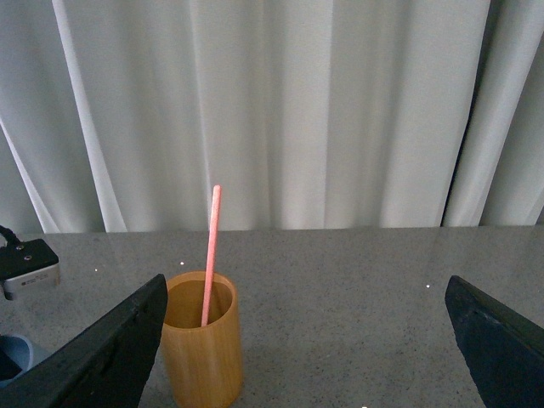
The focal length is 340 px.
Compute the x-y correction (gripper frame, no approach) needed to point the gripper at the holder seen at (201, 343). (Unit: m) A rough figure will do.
left: 0.07 m / down: 0.18 m
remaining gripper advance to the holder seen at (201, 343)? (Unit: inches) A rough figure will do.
5 in
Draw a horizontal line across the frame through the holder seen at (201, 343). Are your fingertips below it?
no
